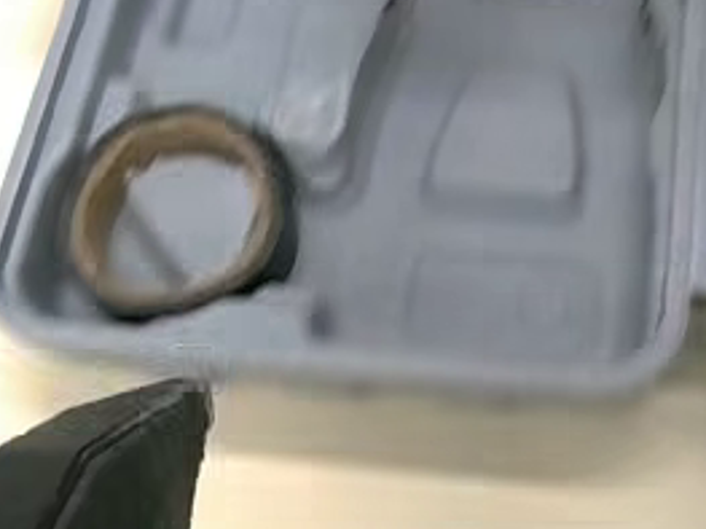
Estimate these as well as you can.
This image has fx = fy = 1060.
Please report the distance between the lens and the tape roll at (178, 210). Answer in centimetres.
approx. 20 centimetres
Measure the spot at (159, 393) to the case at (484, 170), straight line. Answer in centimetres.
approx. 11 centimetres
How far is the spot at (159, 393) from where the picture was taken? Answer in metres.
approx. 0.10 metres
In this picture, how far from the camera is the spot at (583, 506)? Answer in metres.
approx. 0.17 metres
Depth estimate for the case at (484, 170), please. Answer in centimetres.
approx. 19 centimetres
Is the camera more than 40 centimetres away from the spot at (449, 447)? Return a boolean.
false
